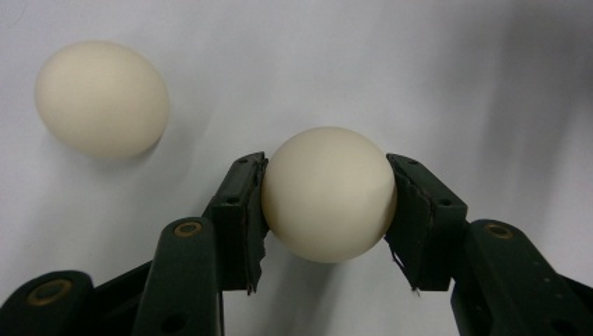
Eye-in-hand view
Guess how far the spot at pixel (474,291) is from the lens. 2.4 inches
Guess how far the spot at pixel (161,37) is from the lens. 5.4 inches
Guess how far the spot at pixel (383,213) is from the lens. 2.9 inches
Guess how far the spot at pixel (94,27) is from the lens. 5.2 inches
